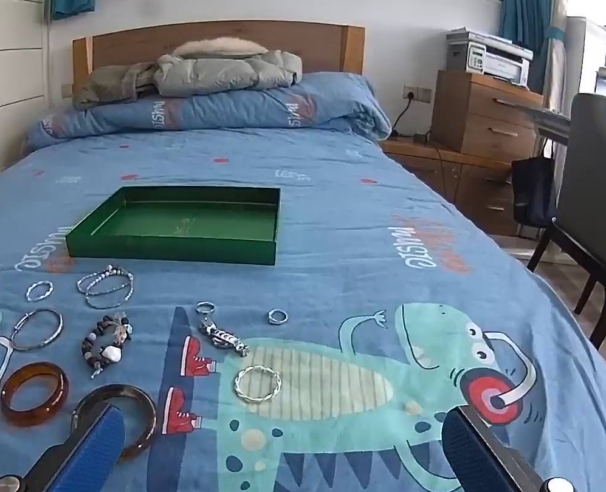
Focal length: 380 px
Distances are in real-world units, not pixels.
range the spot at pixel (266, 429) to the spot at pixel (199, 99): 1.43 metres
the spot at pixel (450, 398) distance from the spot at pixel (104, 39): 2.22 metres
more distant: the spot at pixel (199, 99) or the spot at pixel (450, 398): the spot at pixel (199, 99)
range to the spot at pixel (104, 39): 1.63 metres
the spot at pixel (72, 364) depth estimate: 0.30 metres
